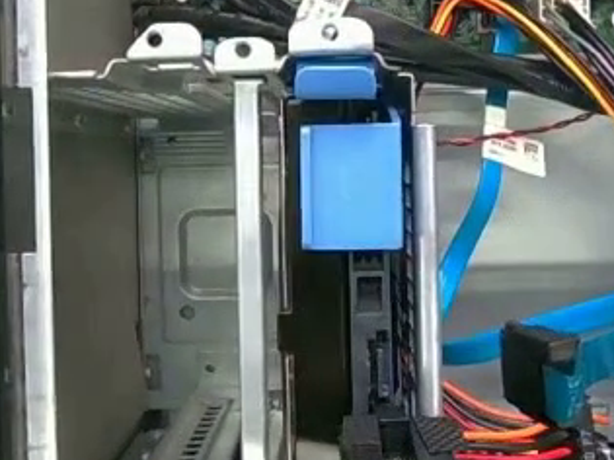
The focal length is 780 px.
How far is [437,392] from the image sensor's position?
17.4cm

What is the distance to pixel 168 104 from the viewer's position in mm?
247

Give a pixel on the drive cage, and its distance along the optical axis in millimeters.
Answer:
(188, 264), 319 millimeters

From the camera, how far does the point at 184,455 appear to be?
10.12 inches

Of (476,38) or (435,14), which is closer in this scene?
(435,14)

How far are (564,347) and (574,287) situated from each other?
0.155 meters

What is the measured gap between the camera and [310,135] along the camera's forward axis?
0.158 m

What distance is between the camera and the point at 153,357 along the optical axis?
322mm

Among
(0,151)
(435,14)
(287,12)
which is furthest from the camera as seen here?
(435,14)

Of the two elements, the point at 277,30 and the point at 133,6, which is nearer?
the point at 277,30

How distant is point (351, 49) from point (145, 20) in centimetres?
13.1

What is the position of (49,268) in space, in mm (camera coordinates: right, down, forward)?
(-50, 7, 155)

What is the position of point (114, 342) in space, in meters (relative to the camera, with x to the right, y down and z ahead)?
(-0.066, 0.038, 0.273)

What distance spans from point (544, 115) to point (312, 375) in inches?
6.40

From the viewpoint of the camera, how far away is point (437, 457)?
0.468ft

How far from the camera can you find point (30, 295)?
0.154m

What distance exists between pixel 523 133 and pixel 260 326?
12.5 centimetres

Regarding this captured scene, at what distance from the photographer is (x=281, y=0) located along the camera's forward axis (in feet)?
0.758
